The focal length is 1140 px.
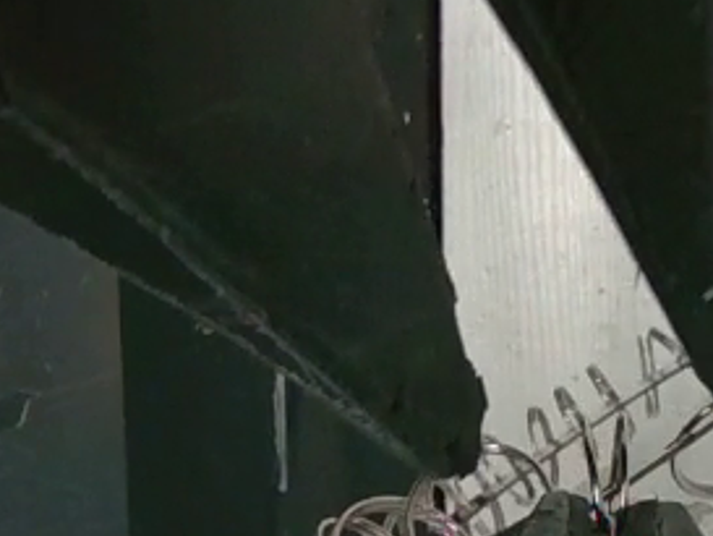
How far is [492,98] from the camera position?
43.2 centimetres

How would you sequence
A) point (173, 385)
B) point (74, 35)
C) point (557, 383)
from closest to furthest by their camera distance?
point (74, 35) < point (557, 383) < point (173, 385)

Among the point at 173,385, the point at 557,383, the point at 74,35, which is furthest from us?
the point at 173,385

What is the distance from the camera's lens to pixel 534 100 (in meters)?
0.42

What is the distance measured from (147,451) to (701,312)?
40.9 centimetres

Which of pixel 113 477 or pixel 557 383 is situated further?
pixel 113 477

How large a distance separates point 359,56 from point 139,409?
0.38 metres

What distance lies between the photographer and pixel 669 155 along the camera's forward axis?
9.0 cm

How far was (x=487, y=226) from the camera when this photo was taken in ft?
1.42

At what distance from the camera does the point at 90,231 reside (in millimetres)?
113

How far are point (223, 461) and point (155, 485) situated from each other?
33mm

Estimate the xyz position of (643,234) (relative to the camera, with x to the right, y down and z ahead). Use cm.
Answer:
(2.5, -0.3, 9.7)

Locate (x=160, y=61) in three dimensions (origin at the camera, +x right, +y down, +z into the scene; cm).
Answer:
(-1.6, -1.8, 10.9)

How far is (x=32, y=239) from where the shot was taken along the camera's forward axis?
0.51 m

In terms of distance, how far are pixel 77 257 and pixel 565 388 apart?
20.9 cm

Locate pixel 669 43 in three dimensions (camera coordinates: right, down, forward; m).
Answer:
(0.023, -0.016, 0.082)

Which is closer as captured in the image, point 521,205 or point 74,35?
point 74,35

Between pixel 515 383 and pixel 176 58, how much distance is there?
0.33 m

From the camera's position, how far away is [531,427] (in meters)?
0.43

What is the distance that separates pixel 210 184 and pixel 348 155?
0.02 metres

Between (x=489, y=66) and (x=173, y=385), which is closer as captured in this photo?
(x=489, y=66)

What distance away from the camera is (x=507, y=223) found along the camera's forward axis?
43.0 cm

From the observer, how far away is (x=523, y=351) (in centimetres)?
42.9
